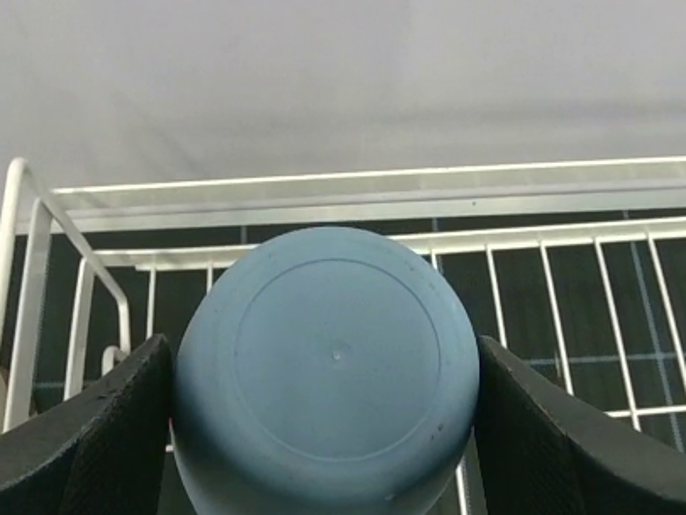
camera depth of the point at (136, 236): 36 cm
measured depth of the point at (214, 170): 34 cm
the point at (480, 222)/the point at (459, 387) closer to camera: the point at (459, 387)
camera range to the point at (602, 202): 37 cm
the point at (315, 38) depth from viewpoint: 26 cm
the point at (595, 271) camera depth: 36 cm
